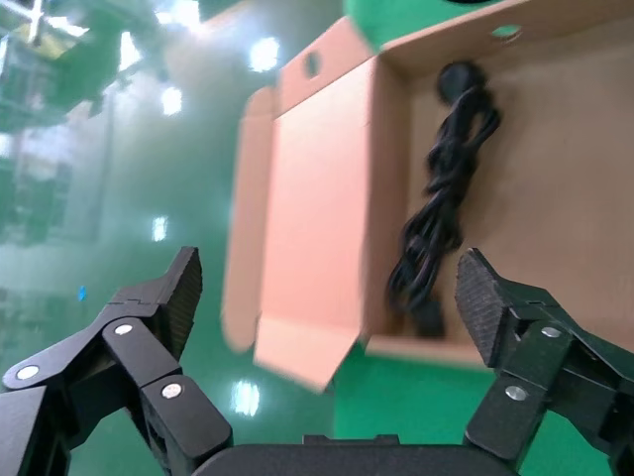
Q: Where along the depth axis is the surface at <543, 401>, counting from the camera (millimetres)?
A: 86 mm or so.
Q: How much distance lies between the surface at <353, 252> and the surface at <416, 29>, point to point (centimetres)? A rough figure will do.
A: I get 21 cm.
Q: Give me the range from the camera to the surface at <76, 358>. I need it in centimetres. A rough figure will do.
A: Around 10 cm.
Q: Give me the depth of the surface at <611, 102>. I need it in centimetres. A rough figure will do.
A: 29 cm from the camera.
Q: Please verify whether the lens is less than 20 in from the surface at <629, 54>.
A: Yep.
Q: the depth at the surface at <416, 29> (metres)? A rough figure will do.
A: The depth is 0.39 m.
